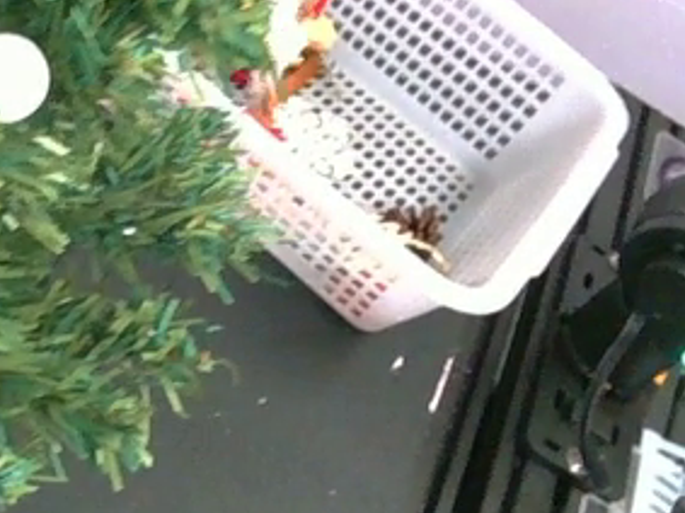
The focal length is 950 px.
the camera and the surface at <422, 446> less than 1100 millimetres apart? yes
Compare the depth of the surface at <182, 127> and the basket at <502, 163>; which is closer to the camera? the surface at <182, 127>
